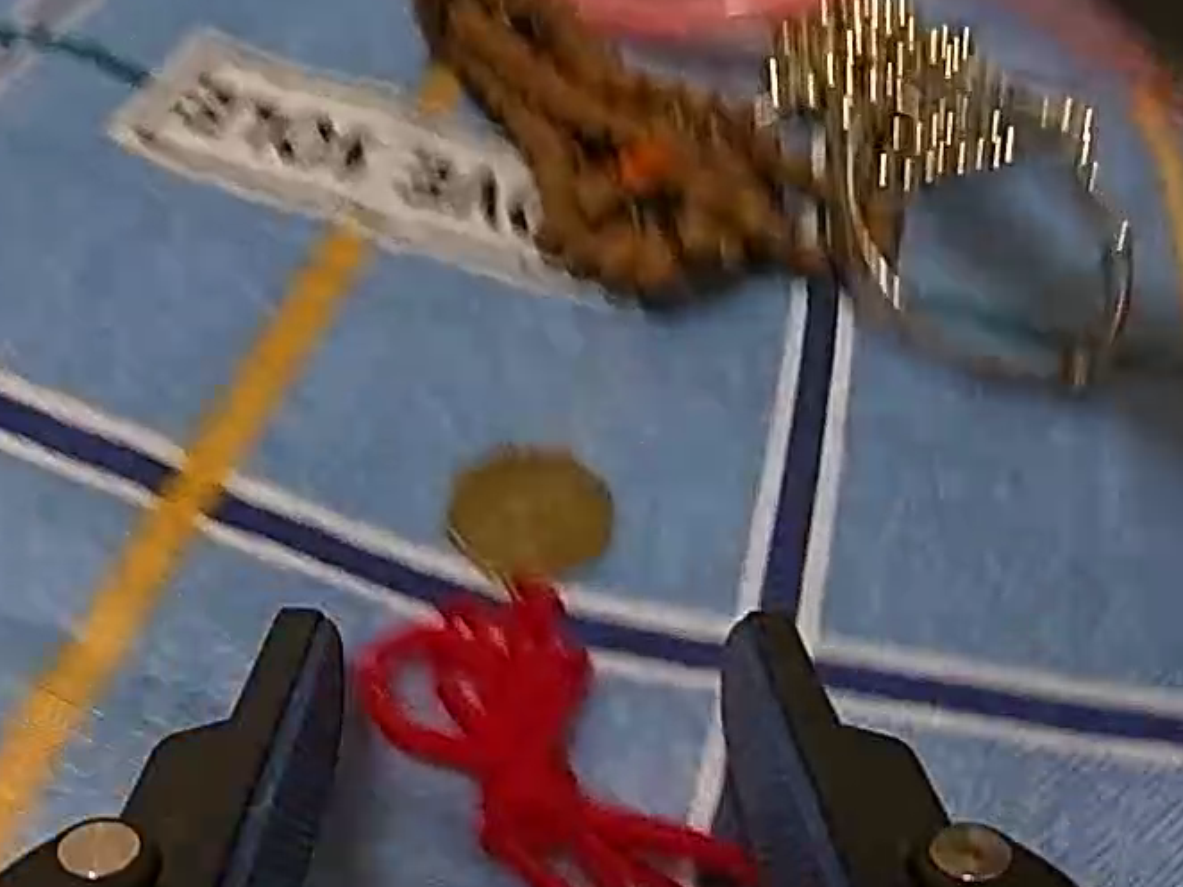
Prompt: Would pulling the white cloth label at column 335, row 163 to the right bring it closer to the centre of the photo?
(1) no (2) yes
Response: (2)

Prompt: Sweeping across the image from its left edge, which of the white cloth label at column 335, row 163 or the brass coin at column 529, row 512 would the gripper draw level with first?
(1) the white cloth label (2) the brass coin
Response: (1)

